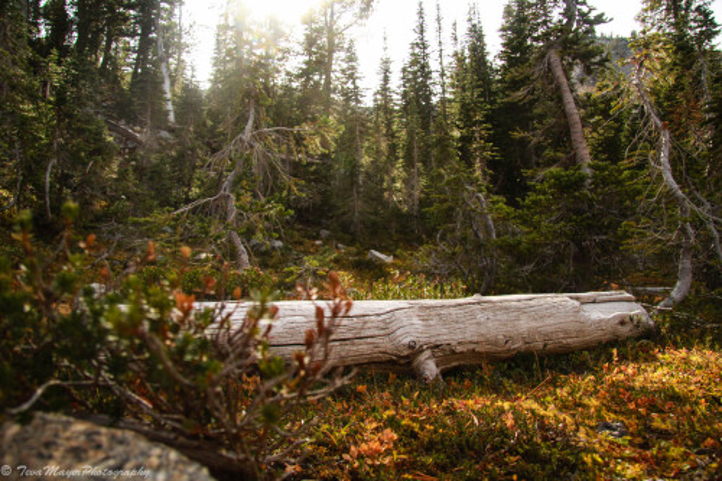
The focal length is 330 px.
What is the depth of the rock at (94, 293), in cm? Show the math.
Opposite edges: (72, 307), (105, 284)
Actual size: about 18.5 cm
Apparent size = sqrt((105 - 72)^2 + (307 - 284)^2) = 40 px
Distance = focal length * actual size / apparent size = 330 * 18.5 / 40 = 152.6 cm
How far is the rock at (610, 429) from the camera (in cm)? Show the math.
Opposite edges: (596, 429), (627, 429)
Actual size: about 29.4 cm
Apparent size = 627 - 596 = 31 px
Distance = focal length * actual size / apparent size = 330 * 29.4 / 31 = 313.0 cm
